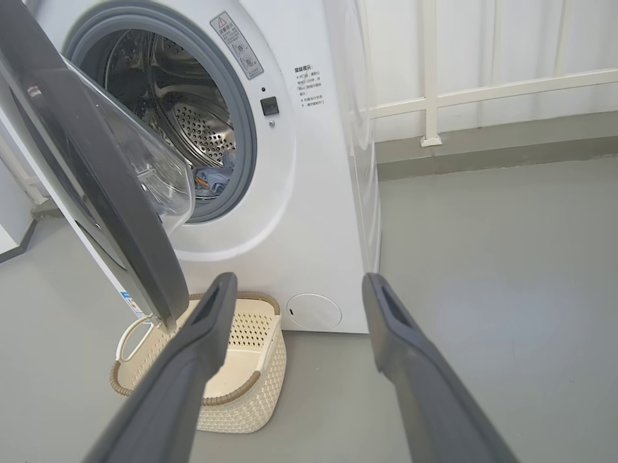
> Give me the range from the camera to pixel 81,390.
63.9 cm, roughly.
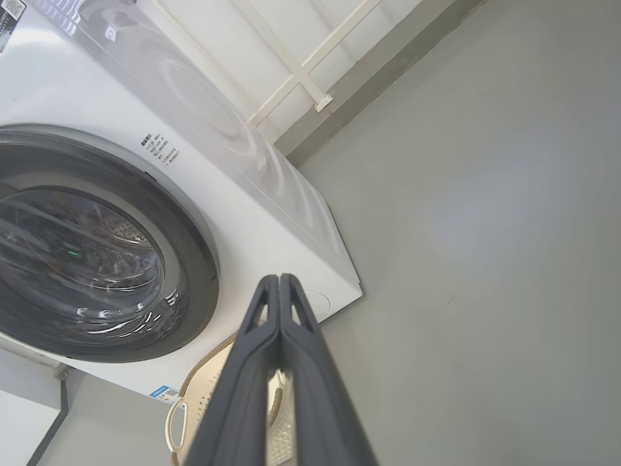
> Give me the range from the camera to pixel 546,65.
67.9 cm, roughly.
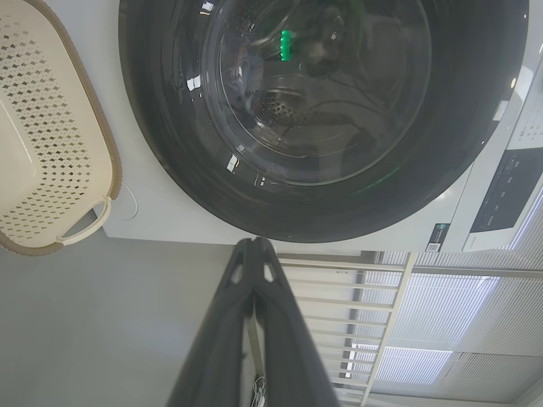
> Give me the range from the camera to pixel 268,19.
33.7 cm, roughly.
